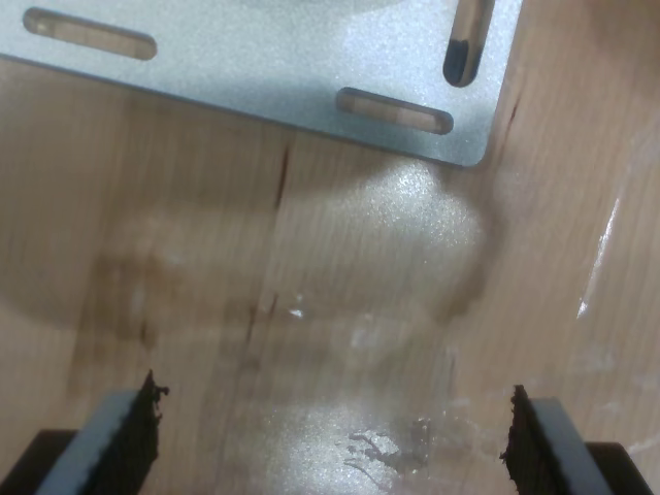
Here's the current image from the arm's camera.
Question: What depth does the camera see the grey slotted plate at pixel (x=269, y=61) at in centimetres?
Answer: Approximately 17.2 cm.

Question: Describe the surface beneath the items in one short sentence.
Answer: It is a light brown wooden surface with some marks and shiny reflections.

Question: What depth does the camera see pixel (x=226, y=439) at in centimetres?
Answer: Depth: 18.7 cm.

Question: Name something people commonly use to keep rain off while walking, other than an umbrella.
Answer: A raincoat

Question: Compute the depth of pixel (x=0, y=281) in camera coordinates. Use centimetres.
Answer: Depth: 17.4 cm.

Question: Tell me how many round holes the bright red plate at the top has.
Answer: The plate is grey, with elongated slots visible.

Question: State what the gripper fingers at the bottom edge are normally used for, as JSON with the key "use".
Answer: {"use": "grasping and holding objects"}

